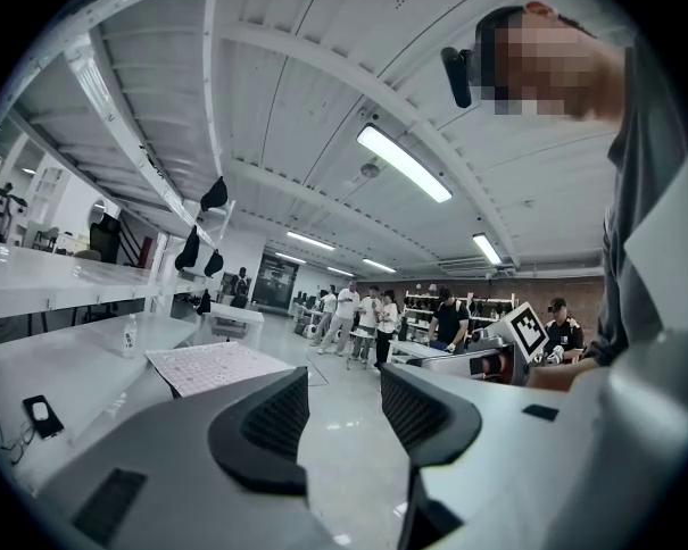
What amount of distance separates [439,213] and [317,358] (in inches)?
134.02

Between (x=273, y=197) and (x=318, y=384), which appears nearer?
(x=318, y=384)

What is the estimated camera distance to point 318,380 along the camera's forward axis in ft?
7.391

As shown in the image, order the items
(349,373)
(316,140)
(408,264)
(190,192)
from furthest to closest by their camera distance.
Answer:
(408,264)
(349,373)
(316,140)
(190,192)

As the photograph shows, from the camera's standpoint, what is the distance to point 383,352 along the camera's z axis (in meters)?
3.058

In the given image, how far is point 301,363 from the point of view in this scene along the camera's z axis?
273.4 cm

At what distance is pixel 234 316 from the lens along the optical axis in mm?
1779

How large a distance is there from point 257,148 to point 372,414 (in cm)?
367.8

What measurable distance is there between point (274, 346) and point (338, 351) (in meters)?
1.432

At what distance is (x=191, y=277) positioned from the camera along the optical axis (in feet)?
12.523

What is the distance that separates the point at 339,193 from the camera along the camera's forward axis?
8.762ft

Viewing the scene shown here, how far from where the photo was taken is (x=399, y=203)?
2560 mm

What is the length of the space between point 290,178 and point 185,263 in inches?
88.80

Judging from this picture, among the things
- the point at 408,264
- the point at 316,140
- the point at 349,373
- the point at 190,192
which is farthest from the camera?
the point at 408,264

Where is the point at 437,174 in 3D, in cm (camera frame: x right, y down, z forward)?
(110.7, -119.6, 173.2)

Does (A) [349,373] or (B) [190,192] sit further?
(A) [349,373]

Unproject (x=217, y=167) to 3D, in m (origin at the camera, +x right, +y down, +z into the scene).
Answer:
(-0.843, -0.730, 0.885)

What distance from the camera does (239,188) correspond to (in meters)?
2.899

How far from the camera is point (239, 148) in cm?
188.2

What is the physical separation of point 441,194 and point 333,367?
10.137 feet

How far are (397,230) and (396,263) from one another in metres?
1.658

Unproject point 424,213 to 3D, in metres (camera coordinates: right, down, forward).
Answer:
(1.329, -1.023, 2.598)
